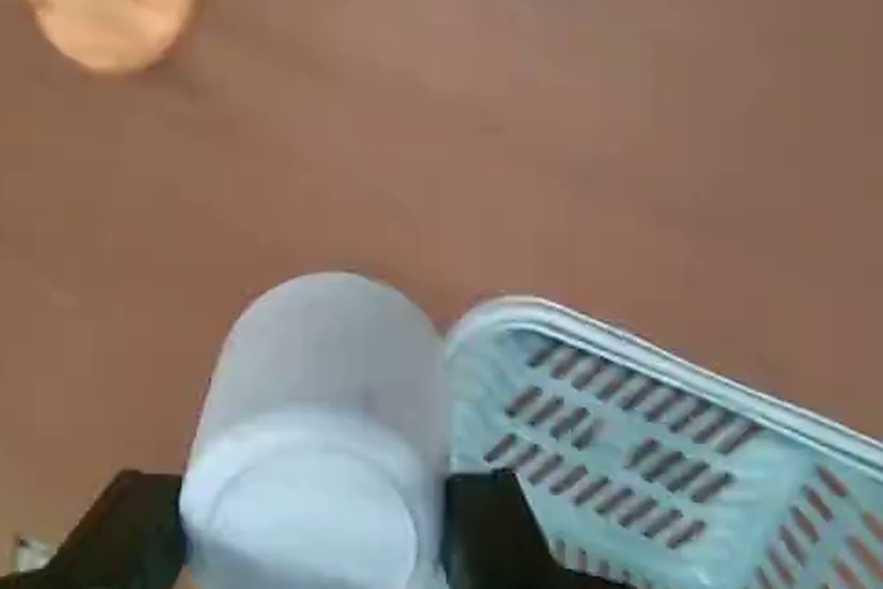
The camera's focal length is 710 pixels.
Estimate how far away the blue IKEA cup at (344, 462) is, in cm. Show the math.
Physical size: about 4.6 cm
Edges: (191, 451), (444, 470)
Size in pixels = sqrt((444 - 191)^2 + (470 - 451)^2) = 254 px
Depth = focal length * physical size / size in pixels = 710 * 4.6 / 254 = 12.9 cm
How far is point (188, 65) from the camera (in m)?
0.572
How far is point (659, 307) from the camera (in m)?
0.505
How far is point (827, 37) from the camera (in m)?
0.458
